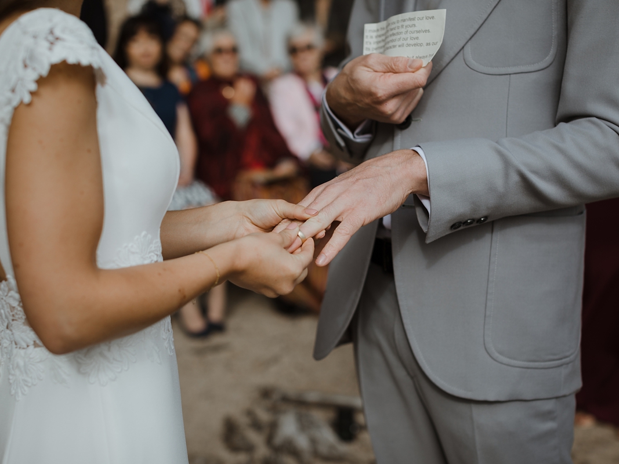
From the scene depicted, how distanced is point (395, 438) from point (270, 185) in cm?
286

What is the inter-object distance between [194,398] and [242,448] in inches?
23.2

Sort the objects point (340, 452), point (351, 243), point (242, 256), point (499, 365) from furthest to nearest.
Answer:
point (340, 452) → point (351, 243) → point (499, 365) → point (242, 256)

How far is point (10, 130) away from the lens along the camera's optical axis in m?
0.68

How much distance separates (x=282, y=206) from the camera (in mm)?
1101

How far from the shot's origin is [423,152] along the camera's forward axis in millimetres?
1001

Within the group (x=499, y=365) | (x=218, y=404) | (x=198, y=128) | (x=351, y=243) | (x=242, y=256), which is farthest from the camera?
(x=198, y=128)

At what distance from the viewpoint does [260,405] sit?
9.32ft

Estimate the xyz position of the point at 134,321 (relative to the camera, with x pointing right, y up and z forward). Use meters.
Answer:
(-0.27, -0.14, 0.77)

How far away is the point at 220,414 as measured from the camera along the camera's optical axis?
275 centimetres

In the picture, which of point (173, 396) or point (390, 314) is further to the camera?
point (390, 314)

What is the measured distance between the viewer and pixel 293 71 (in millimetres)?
4865

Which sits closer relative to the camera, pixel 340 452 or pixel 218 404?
pixel 340 452

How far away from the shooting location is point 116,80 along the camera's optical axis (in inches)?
33.0

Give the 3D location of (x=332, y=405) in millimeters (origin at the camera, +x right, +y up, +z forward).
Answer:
(124, -933, 2655)

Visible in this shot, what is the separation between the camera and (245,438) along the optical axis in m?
2.52

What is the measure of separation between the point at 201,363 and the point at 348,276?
2315 mm

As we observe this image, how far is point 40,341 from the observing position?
872mm

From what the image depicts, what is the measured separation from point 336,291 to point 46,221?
32.8 inches

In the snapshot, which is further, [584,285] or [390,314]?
[584,285]

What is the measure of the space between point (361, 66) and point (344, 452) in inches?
77.2

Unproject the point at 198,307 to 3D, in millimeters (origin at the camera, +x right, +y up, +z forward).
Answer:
(-907, -615, 4009)

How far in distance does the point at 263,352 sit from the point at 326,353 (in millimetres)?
2198
